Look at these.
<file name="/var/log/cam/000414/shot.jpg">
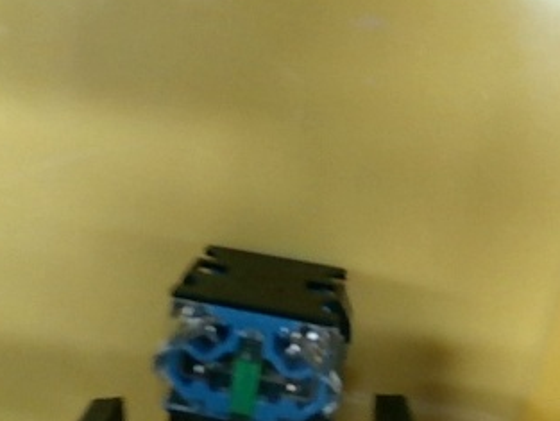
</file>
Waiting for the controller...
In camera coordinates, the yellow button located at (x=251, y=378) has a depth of 13.4 cm.
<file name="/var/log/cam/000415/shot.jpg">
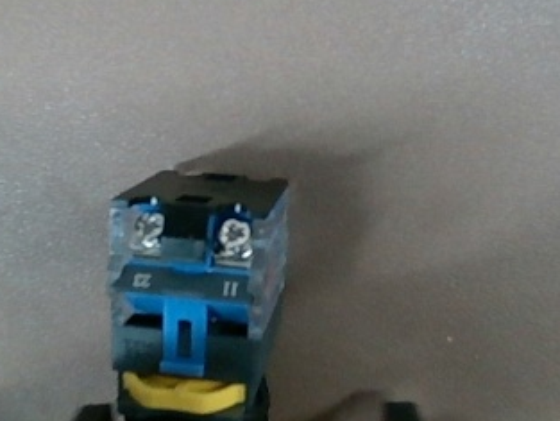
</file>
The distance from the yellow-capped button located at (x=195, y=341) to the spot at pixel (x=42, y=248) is 6.0 cm.
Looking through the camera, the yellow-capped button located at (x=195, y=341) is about 13.0 cm away.
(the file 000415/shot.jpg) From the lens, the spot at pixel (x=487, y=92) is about 14.6 cm away.
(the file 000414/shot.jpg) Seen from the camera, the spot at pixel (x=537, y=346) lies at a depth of 15.0 cm.
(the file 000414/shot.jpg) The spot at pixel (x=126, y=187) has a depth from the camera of 15.7 cm.
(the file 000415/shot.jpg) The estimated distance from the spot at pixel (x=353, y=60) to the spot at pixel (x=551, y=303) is 7.0 cm.
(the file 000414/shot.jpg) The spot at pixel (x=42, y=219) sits 16.3 cm from the camera.
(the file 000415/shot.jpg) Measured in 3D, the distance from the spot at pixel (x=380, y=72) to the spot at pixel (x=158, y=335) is 7.1 cm.
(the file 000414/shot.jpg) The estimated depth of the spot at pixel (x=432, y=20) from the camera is 13.4 cm.
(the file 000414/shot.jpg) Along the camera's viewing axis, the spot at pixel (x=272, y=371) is 13.4 cm out.
